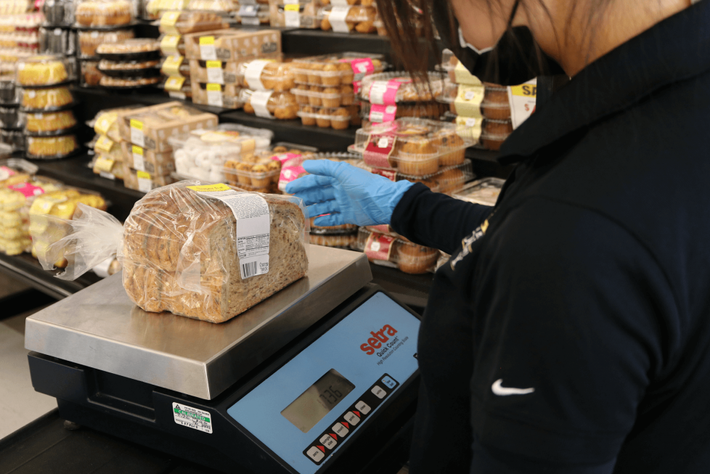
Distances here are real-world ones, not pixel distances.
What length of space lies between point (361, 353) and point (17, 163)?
2828 mm

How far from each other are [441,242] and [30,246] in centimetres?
220

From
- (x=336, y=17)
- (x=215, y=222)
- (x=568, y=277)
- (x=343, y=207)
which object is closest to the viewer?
(x=568, y=277)

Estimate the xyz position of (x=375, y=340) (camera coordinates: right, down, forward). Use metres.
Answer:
(0.04, 0.19, 1.07)

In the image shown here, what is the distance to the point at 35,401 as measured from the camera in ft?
7.30

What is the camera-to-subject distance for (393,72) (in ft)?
8.18

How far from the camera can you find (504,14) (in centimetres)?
57

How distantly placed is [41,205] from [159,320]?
1.86 m

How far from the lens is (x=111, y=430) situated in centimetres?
97

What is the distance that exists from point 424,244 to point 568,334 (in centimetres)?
76

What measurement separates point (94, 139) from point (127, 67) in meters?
0.41

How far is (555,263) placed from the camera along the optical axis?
0.46 metres

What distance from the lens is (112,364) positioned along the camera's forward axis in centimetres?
94

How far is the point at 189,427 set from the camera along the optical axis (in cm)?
87

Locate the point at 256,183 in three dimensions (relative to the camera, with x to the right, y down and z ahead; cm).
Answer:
(-38, -21, 230)

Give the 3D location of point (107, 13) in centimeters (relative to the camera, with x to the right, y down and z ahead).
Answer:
(-136, -123, 330)

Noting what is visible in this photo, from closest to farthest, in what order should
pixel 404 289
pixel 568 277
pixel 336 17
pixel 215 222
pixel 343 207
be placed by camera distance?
1. pixel 568 277
2. pixel 215 222
3. pixel 343 207
4. pixel 404 289
5. pixel 336 17

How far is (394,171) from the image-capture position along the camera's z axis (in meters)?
2.03

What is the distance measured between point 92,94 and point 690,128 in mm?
3429

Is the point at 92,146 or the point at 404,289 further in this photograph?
the point at 92,146

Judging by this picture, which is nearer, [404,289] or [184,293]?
[184,293]

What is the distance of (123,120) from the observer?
2772 mm

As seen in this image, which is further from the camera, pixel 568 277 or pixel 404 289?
pixel 404 289
